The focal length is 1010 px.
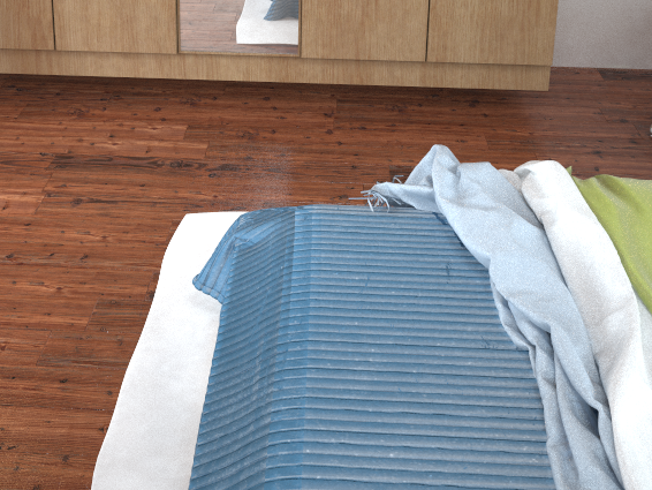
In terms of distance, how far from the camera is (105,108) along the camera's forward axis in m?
3.63

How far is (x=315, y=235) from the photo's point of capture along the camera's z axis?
232cm

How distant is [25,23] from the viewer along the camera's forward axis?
345 cm

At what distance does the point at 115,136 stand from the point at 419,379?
185 centimetres

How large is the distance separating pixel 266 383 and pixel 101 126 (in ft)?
6.01

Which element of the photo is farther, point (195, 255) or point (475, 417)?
point (195, 255)

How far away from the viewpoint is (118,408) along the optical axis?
2261 millimetres

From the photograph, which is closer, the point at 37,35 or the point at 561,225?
the point at 561,225

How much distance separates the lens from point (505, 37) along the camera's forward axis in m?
3.45

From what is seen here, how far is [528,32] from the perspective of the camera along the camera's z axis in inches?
135

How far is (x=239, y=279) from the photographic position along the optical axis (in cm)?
231

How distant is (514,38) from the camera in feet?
11.3

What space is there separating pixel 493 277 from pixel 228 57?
5.70ft

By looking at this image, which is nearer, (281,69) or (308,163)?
(308,163)

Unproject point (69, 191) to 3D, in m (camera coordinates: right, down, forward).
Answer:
(-0.78, -0.16, 3.09)

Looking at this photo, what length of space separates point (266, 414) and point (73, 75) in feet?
7.95

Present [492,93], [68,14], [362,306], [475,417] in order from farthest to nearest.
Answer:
[492,93], [68,14], [362,306], [475,417]

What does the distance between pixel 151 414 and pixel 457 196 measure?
2.69 ft

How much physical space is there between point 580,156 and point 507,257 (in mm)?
1409

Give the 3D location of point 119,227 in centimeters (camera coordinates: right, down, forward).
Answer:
(-59, -5, 292)

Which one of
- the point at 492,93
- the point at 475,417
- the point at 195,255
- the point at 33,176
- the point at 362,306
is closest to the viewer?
the point at 475,417

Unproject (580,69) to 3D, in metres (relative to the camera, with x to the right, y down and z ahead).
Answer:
(1.04, -0.70, 4.10)

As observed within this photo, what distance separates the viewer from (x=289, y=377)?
1.91 metres
